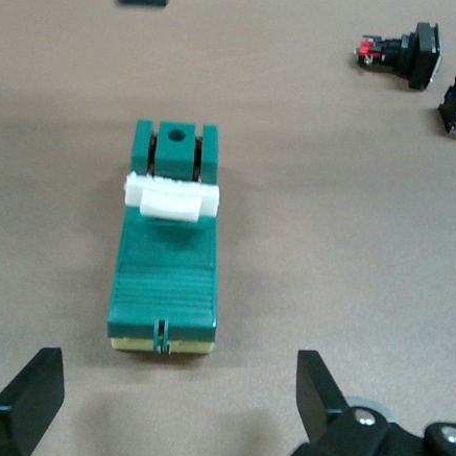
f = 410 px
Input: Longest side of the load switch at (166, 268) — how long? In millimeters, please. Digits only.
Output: 110
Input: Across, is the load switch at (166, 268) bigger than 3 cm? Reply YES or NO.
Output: YES
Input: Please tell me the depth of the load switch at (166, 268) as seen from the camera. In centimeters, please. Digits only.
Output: 17.2
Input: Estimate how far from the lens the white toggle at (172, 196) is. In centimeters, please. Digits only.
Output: 17.3
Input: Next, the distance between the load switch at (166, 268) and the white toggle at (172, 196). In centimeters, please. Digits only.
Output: 3.1
